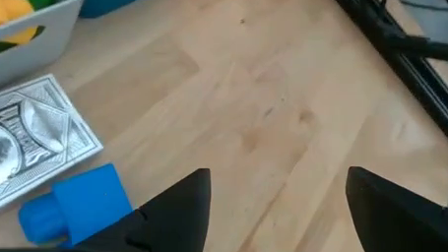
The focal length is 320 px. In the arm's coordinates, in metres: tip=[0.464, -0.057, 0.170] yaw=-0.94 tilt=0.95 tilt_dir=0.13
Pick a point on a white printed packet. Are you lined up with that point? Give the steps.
White printed packet: pixel (4, 144)
Going straight down, the gripper lands at: (135, 228)
Offset right in the image ≈ -0.092 m
Offset up in the image ≈ 0.041 m
Image right, in the arm's axes = (cos(yaw), sin(yaw)) = (cos(-0.94), sin(-0.94)) = (0.590, -0.808)
Image up, in the arm's axes = (-sin(yaw), cos(yaw)) = (0.808, 0.590)
Move = offset right × image right + offset up × image up = -0.092 × (0.590, -0.808) + 0.041 × (0.808, 0.590) = (-0.021, 0.099) m
Target = tip + move = (0.464, -0.057) + (-0.021, 0.099) = (0.443, 0.042) m
Length of the move = √((-0.021)² + 0.099²) = 0.101 m
Lined up (within 0.02 m)? 0.101 ≥ 0.02, so no
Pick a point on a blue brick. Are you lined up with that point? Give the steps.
Blue brick: pixel (78, 206)
Going straight down, the gripper lands at: (135, 228)
Offset right in the image ≈ -0.045 m
Offset up in the image ≈ 0.007 m
Image right, in the arm's axes = (cos(yaw), sin(yaw)) = (cos(-0.94), sin(-0.94)) = (0.590, -0.808)
Image up, in the arm's axes = (-sin(yaw), cos(yaw)) = (0.808, 0.590)
Move = offset right × image right + offset up × image up = -0.045 × (0.590, -0.808) + 0.007 × (0.808, 0.590) = (-0.021, 0.040) m
Target = tip + move = (0.464, -0.057) + (-0.021, 0.040) = (0.443, -0.017) m
Length of the move = √((-0.021)² + 0.040²) = 0.045 m
Lined up (within 0.02 m)? 0.045 ≥ 0.02, so no
